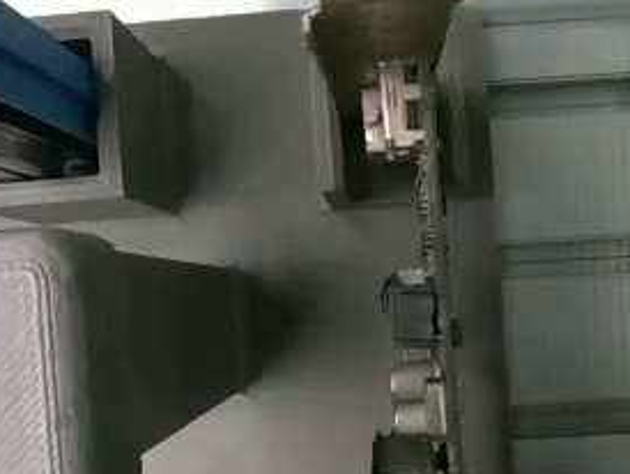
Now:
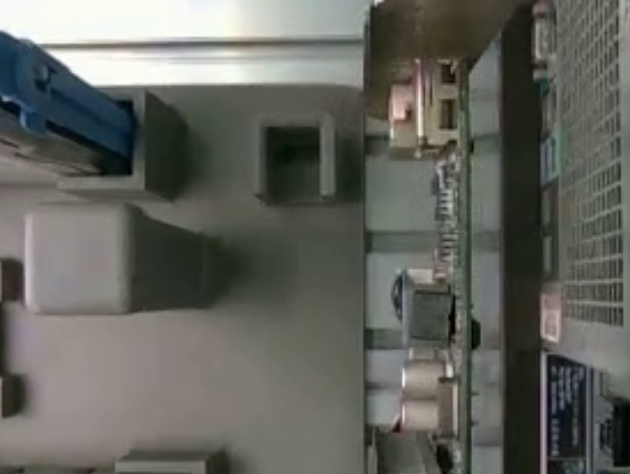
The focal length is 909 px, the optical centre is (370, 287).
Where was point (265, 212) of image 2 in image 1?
[333, 223]
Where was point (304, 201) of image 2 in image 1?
[396, 200]
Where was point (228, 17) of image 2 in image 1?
out of view
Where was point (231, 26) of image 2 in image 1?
out of view
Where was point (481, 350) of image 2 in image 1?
out of view
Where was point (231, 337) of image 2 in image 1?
[287, 436]
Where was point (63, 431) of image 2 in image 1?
out of view
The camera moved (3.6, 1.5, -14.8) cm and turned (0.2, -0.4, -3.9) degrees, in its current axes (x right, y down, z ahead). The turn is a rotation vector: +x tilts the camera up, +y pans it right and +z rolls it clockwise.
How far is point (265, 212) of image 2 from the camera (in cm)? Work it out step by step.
Same point in image 1: (333, 223)
Lens distortion: small
Without the rotation = (333, 223) rotated by (-0.2, 0.4, 3.9) degrees = (344, 224)
Disparity in x = 344 - 265 = 79 px
Pixels from centre = 344 - 370 = -26 px
Depth = (focal length * move right - pixels from centre * move ahead) / disparity = (909 * 3.6 - (-26) * (-14.8)) / 79 = (3272.4 - 384.8) / 79 = 2887.6 / 79 = 36.6 cm
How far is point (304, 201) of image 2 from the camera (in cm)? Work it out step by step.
Same point in image 1: (396, 200)
Lens distortion: small
Without the rotation = (396, 200) rotated by (-0.2, 0.4, 3.9) degrees = (408, 205)
Disparity in x = 408 - 304 = 104 px
Pixels from centre = 408 - 370 = 38 px
Depth = (focal length * move right - pixels from centre * move ahead) / disparity = (909 * 3.6 - 38 * (-14.8)) / 104 = (3272.4 - (-562.4)) / 104 = 3834.8 / 104 = 36.9 cm
